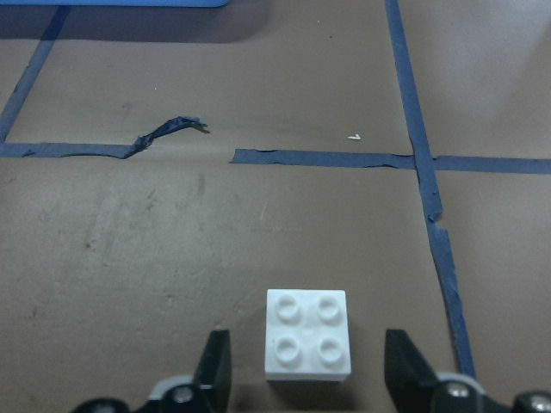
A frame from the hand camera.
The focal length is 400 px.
Checking: how far is pixel (390, 212) from my camera right now?
(a) 302 mm (b) 205 mm
-> b
I'm wondering how far pixel (15, 22) is from pixel (390, 212).
(a) 86 mm (b) 524 mm (c) 158 mm (d) 287 mm
-> d
Is it pixel (64, 164) or pixel (383, 345) that's farther from the camera?
(a) pixel (64, 164) (b) pixel (383, 345)
-> a
Compare the depth of pixel (402, 348) and pixel (15, 22); which is closer to the camera?
(a) pixel (402, 348) (b) pixel (15, 22)
-> a
From where this photo was taken, how far away is pixel (15, 152)?
(a) 222 mm (b) 453 mm
-> a
Measure the straight-line distance from pixel (64, 164) to pixel (402, 348).
(a) 193 mm (b) 316 mm
-> a
What's the depth to pixel (54, 41)?
(a) 584 mm (b) 270 mm
-> b
If I drew a straight line from pixel (54, 41) to pixel (383, 345), how long would it be?
(a) 509 mm (b) 279 mm (c) 153 mm
-> b
